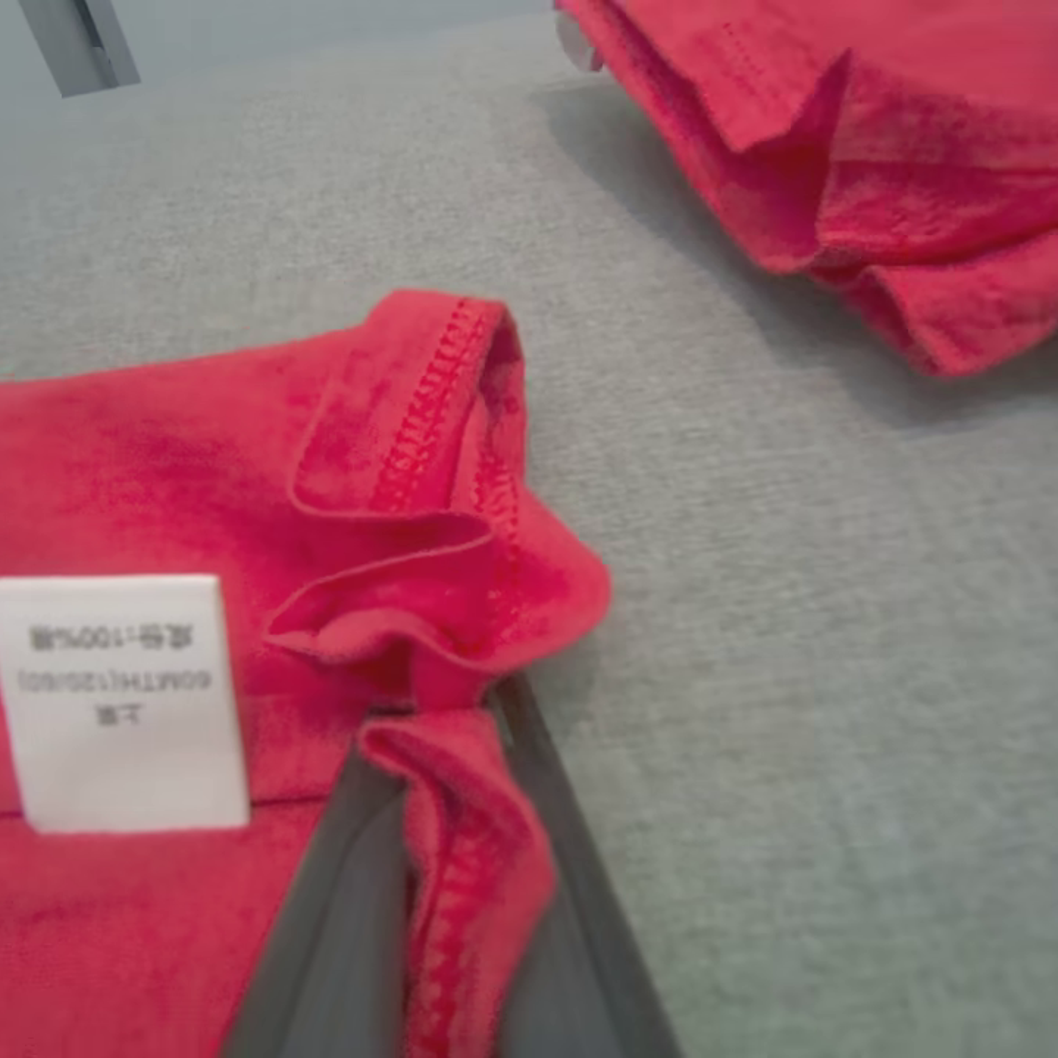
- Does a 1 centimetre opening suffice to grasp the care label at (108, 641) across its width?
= No
